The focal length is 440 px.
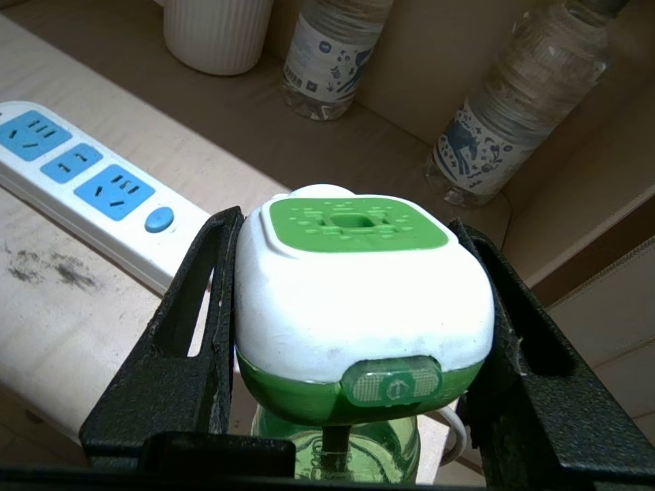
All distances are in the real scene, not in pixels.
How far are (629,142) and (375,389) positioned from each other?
286 millimetres

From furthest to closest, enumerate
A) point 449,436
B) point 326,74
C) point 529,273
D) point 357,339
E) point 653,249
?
point 326,74 → point 529,273 → point 449,436 → point 653,249 → point 357,339

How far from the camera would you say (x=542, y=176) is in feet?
1.254

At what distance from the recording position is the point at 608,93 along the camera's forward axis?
32.3cm

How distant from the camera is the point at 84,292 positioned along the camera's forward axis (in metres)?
0.248

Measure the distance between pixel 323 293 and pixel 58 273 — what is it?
0.770ft

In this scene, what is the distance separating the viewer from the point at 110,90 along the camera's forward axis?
0.345 m

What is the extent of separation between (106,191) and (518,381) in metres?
0.251

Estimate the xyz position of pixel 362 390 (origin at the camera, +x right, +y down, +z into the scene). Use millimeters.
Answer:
(6, 24, 73)

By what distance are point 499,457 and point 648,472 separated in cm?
2.5

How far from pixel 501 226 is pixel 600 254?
0.144 metres

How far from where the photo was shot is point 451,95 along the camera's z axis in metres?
0.393

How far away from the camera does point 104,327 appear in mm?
241

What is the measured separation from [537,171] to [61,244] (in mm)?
369

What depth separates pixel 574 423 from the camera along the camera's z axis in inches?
2.72

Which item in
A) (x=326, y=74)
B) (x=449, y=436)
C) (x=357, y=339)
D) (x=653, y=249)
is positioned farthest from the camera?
(x=326, y=74)

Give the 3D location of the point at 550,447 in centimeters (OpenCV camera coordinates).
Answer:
(3.3, 3.0, 6.6)

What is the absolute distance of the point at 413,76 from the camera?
0.398 m

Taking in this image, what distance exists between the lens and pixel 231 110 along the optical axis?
376 mm

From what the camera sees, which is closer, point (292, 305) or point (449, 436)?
point (292, 305)

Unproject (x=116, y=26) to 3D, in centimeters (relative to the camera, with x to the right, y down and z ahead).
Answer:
(-19.3, -20.0, 39.2)

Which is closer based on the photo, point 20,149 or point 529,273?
point 20,149

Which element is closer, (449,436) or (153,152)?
(449,436)
